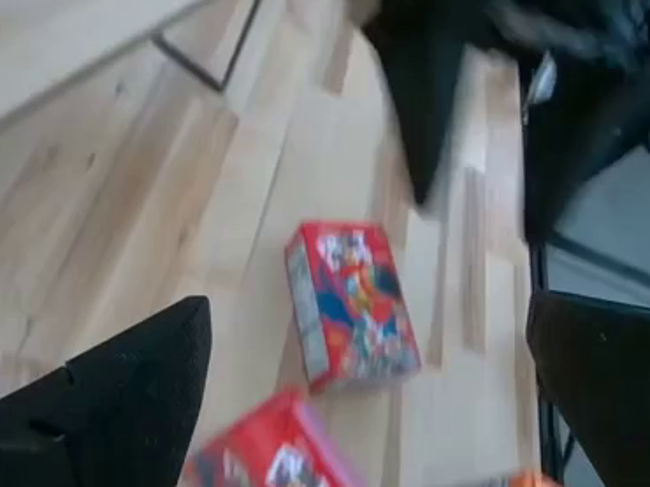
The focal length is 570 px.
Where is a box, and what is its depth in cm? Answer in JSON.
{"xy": [352, 313], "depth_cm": 41.1}
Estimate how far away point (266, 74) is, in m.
0.559
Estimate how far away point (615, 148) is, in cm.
22.1
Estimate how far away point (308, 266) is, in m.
0.420
